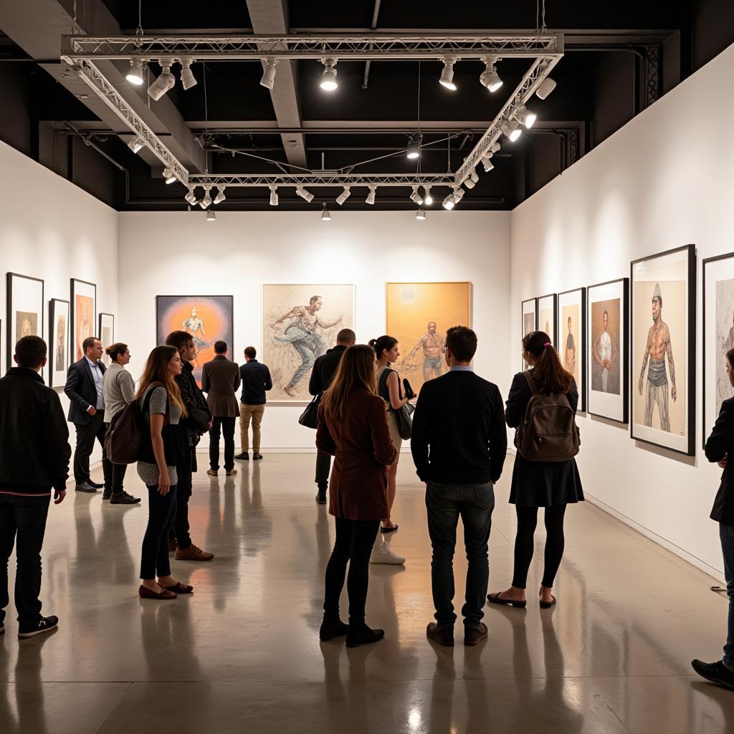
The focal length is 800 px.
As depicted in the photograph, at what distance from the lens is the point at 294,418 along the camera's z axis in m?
12.9

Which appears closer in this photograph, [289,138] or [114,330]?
[289,138]

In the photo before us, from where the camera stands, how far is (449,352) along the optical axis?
437cm

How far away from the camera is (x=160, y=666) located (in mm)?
4051

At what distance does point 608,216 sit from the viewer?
8.01 meters

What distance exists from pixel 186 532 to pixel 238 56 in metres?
3.69

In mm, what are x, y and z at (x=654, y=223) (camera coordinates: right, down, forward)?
(2457, -1221, 6832)

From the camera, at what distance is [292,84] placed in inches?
320

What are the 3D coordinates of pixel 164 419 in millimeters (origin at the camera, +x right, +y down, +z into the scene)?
(-1245, 324, 4918)

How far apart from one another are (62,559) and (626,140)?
6168 millimetres

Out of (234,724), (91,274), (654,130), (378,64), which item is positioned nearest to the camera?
(234,724)

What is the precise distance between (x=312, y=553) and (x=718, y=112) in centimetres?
446

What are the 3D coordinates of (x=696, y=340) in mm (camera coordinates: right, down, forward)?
(2438, -199, 5922)

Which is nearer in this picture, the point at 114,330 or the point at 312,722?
the point at 312,722

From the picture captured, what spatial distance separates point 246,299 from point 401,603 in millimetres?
8591

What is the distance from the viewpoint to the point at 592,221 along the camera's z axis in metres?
8.53

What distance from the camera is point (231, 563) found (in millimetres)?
6070

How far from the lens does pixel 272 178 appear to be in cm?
1277

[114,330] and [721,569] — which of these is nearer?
[721,569]

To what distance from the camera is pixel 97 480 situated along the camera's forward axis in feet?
33.4

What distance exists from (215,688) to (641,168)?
5665 mm

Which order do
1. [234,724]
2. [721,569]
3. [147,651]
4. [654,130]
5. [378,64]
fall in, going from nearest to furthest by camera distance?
[234,724] < [147,651] < [721,569] < [654,130] < [378,64]

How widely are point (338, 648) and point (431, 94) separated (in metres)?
7.33
